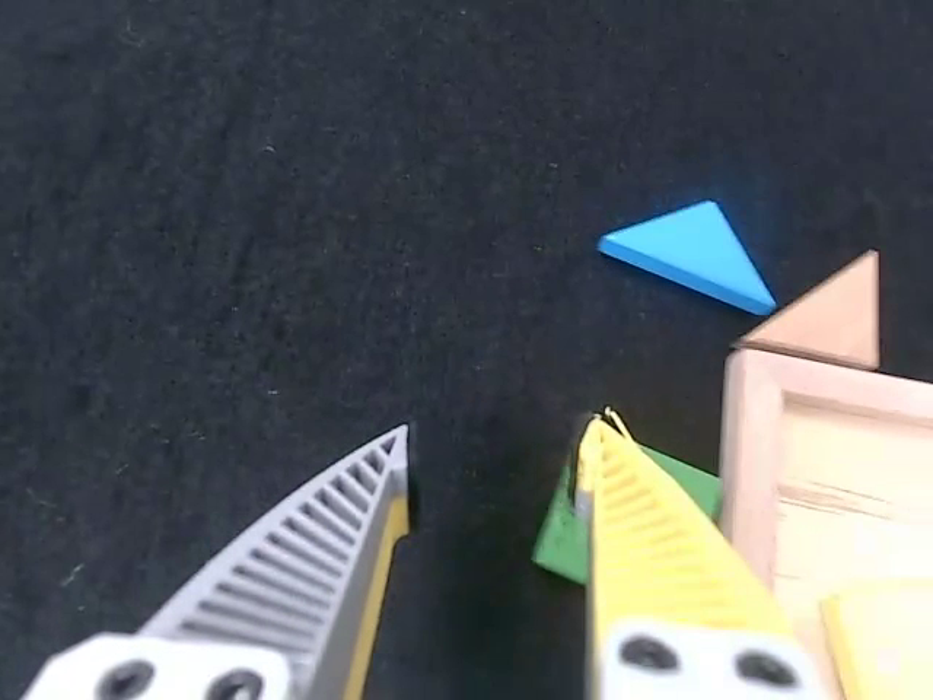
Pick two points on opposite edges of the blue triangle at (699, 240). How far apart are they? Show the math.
Real size: about 2.4 cm
Endpoints: (682, 285), (715, 204)
Size in pixels = sqrt((715 - 682)^2 + (285 - 204)^2) = 87 px
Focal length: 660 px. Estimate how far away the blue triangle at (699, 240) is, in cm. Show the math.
Distance from the camera = focal length * real size / size in pixels = 660 * 2.4 / 87 = 18.2 cm
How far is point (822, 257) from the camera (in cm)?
18.3
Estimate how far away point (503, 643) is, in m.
0.148
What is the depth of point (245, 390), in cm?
16.1
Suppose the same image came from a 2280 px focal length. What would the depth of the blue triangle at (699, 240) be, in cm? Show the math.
Distance from the camera = focal length * real size / size in pixels = 2280 * 2.4 / 87 = 62.9 cm
